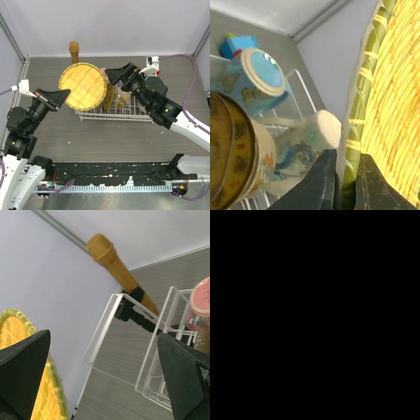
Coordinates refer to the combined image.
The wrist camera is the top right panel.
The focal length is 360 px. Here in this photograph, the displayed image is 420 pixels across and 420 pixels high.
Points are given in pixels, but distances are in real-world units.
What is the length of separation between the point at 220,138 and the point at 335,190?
1.063 feet

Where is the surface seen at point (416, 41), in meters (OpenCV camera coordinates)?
(0.059, -0.037, 0.206)

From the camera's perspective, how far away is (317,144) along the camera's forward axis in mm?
522

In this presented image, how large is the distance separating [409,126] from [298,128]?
1.121 feet

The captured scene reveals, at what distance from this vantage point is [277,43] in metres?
1.001

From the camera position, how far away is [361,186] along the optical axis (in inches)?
3.96

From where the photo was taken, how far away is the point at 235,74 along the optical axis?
0.522 m

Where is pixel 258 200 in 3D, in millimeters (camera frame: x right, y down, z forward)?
(-88, 153, 581)

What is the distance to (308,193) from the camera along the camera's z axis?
9.7cm

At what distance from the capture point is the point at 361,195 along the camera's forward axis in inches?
3.69

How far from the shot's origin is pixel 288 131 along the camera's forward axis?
0.561 m

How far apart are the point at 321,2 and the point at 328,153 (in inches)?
36.32

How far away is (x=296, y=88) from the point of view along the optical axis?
93.0 centimetres

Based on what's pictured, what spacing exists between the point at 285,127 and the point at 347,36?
50.8cm

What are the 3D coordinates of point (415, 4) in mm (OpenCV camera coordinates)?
(54, -54, 190)

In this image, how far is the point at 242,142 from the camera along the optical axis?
40.7cm

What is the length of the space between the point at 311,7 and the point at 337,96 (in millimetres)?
257
